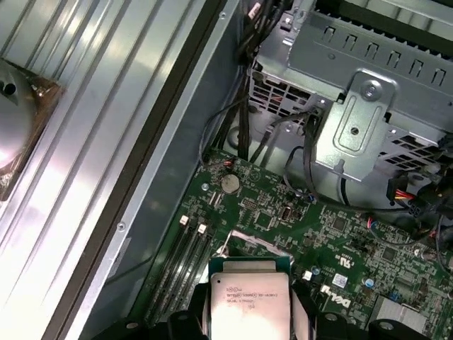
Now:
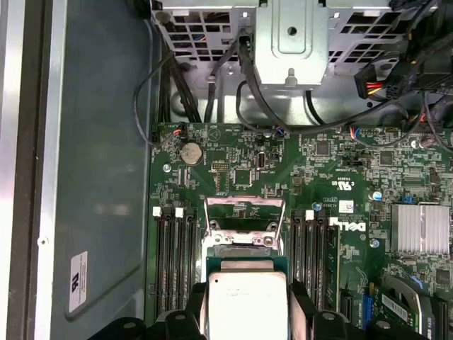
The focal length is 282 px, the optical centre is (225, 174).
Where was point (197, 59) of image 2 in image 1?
[265, 109]
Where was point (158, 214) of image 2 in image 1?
[184, 223]
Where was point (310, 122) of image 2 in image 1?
[337, 198]
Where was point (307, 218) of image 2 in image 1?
[304, 277]
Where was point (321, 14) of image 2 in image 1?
[382, 127]
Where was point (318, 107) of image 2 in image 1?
[349, 187]
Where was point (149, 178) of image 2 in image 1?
[187, 189]
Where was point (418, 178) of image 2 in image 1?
[409, 282]
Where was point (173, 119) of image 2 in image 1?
[225, 147]
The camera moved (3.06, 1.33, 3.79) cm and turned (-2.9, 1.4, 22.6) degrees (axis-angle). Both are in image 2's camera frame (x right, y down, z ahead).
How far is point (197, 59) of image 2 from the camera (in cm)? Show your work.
Same point in image 1: (265, 109)
Lens distortion: small
With the camera's turn undone = (265, 109) rotated by (2.9, -1.4, -22.6) degrees = (228, 85)
Disparity in x = 228 − 197 = 31 px
Pixels from centre = 228 − 225 = 3 px
Depth = (focal length × move right − pixels from centre × move ahead) ÷ disparity = (282 × 3.06 − 3 × 3.79) ÷ 31 = (862.92 − 11.37) ÷ 31 = 851.55 ÷ 31 = 27.5 cm
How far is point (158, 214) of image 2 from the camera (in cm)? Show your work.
Same point in image 1: (184, 223)
Lens distortion: small
With the camera's turn undone = (184, 223) rotated by (2.9, -1.4, -22.6) degrees = (197, 222)
Disparity in x = 197 − 158 = 39 px
Pixels from centre = 197 − 225 = -28 px
Depth = (focal length × move right − pixels from centre × move ahead) ÷ disparity = (282 × 3.06 − (-28) × 3.79) ÷ 39 = (862.92 − (-106.12)) ÷ 39 = 969.04 ÷ 39 = 24.8 cm
